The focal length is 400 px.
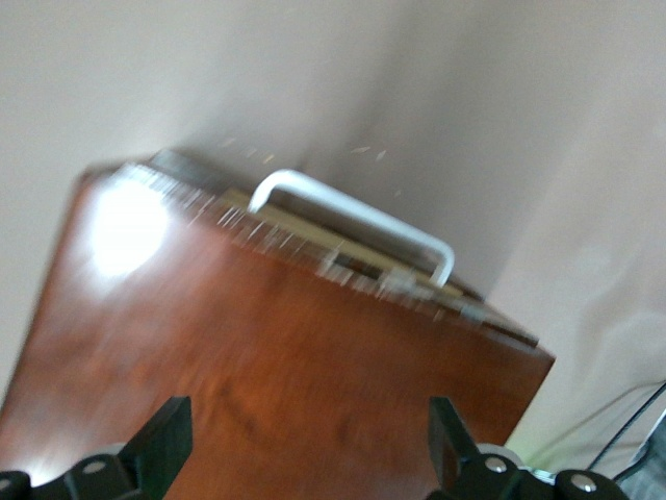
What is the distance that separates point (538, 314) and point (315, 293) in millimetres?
418

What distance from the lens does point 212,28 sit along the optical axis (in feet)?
1.270

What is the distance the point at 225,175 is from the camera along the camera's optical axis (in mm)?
427

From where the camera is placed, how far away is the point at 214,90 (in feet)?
1.320

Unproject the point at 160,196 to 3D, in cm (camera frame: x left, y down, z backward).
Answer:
(9.8, -3.2, -22.4)

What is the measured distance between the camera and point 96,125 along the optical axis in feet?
1.284

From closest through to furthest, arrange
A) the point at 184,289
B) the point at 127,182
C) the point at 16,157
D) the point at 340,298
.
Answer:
the point at 127,182 → the point at 184,289 → the point at 340,298 → the point at 16,157

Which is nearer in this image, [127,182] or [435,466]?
[435,466]

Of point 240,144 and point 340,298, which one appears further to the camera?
point 240,144

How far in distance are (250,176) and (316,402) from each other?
9.98 inches

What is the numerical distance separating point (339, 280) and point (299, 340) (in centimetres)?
4.8

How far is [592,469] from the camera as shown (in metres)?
0.657

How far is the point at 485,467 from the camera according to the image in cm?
10.2

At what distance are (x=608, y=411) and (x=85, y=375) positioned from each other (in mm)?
718

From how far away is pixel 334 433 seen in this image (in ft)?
0.946

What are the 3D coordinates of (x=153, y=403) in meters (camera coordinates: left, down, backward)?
(0.117, 0.096, -0.257)

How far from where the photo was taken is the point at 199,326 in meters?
0.249

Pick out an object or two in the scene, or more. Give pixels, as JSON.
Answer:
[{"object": "handle", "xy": [354, 214]}]
